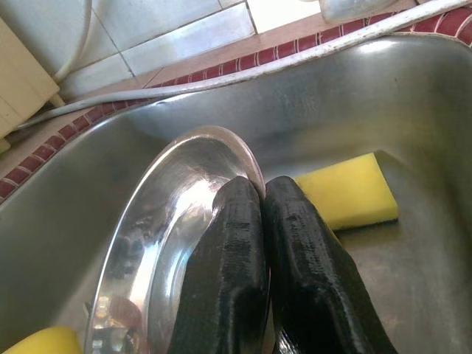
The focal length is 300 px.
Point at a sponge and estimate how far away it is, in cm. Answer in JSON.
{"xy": [349, 192], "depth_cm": 27.5}
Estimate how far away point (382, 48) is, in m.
0.214
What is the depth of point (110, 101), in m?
0.357
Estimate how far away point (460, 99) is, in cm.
16.9
